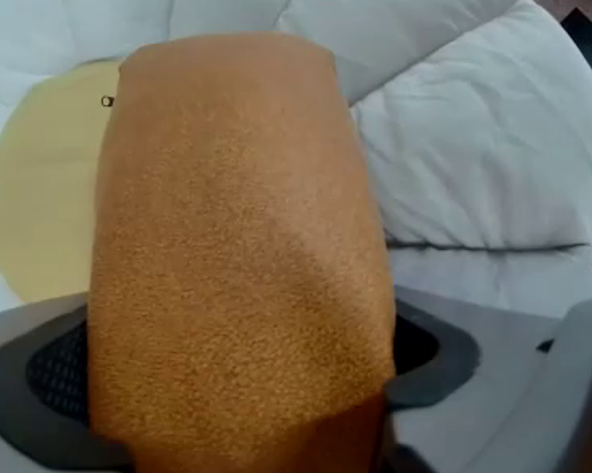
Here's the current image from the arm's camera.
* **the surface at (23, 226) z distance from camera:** 6.2 inches
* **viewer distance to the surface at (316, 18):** 8.3 inches
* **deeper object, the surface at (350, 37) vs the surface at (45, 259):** The surface at (350, 37)
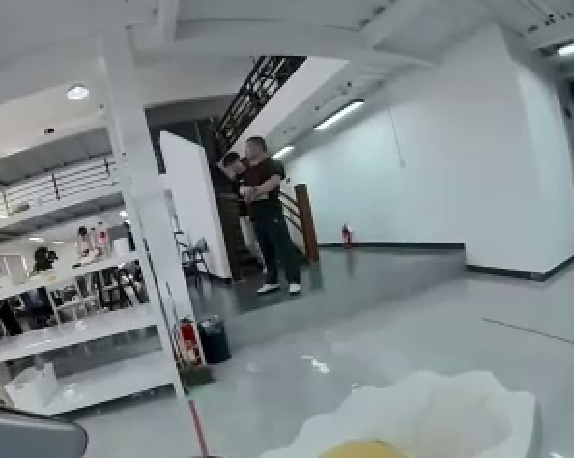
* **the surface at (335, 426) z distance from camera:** 36.2 inches
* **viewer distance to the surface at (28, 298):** 106.3 inches
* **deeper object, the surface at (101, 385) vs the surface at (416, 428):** The surface at (101, 385)
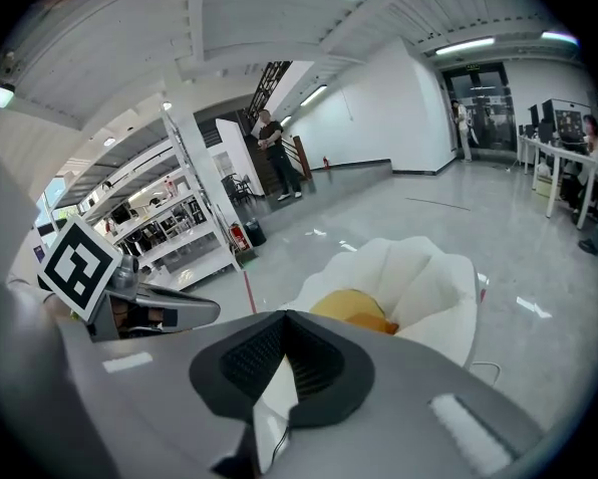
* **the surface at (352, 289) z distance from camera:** 28.9 inches
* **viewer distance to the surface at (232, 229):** 69.2 inches
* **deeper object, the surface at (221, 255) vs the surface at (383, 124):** The surface at (383, 124)
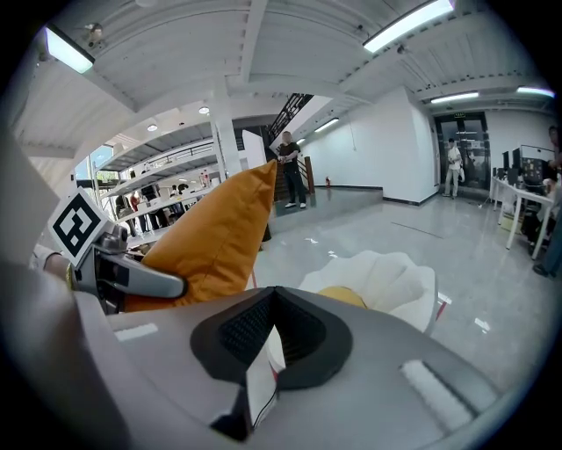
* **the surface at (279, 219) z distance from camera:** 94.3 inches
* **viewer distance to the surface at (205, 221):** 5.9 inches
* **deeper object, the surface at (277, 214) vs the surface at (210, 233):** The surface at (277, 214)
